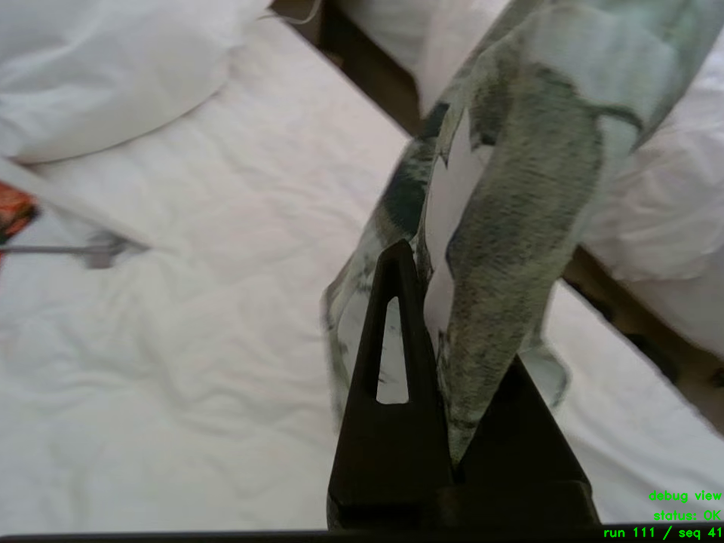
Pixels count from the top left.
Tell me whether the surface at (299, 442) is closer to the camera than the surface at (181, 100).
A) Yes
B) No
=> A
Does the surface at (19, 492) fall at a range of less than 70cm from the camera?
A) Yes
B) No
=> A
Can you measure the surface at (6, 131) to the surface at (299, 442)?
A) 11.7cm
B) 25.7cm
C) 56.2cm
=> C
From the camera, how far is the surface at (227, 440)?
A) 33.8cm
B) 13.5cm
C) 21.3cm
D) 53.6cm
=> D
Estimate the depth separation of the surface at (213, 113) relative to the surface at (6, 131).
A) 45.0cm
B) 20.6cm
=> B
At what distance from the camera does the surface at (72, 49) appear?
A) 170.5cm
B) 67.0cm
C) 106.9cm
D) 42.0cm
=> B
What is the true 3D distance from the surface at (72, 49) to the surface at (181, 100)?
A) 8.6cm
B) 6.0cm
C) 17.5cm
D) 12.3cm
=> C
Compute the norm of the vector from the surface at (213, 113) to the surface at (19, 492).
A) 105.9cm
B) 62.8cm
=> B
